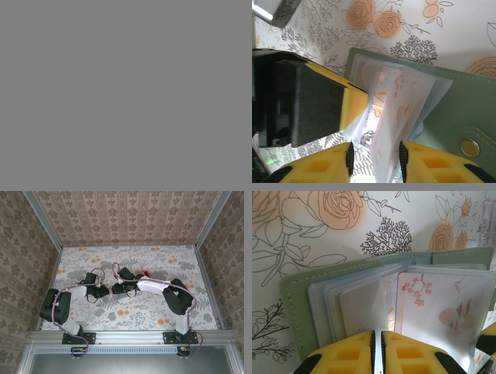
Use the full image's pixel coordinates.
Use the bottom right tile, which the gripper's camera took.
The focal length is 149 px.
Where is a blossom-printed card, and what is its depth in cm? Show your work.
Position in the image: (443, 313)
Edges: (397, 302), (480, 325)
Span in pixels = sqrt((480 - 397)**2 + (325 - 302)**2) = 86 px
True span ~ 5.3 cm
Depth = focal length * true span / span in pixels = 149 * 5.3 / 86 = 9.2 cm
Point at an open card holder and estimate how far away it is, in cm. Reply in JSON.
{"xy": [294, 305], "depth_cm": 6.9}
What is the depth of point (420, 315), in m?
0.101
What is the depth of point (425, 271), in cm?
9.3
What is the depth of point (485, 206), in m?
0.181
